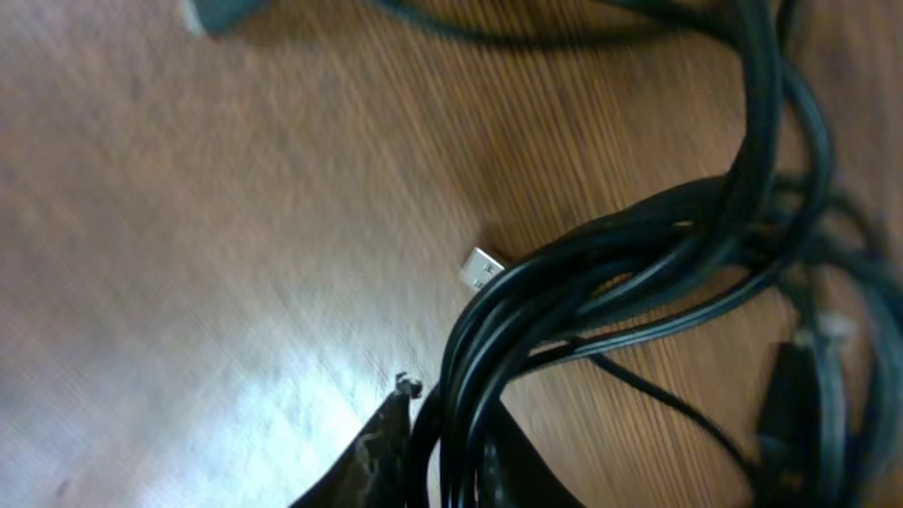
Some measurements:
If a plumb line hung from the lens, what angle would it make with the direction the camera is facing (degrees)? 22°.
